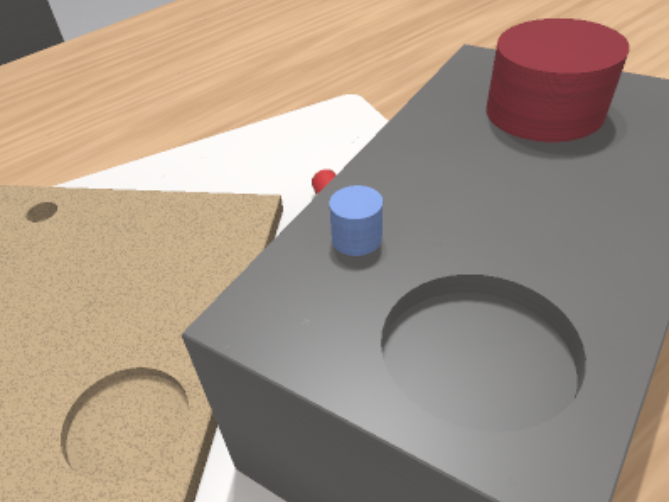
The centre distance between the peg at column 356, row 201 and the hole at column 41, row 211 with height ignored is 199 millimeters.
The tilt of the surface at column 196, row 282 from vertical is 90°.
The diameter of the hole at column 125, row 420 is 48 millimeters.
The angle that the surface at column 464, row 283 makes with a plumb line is 2°.
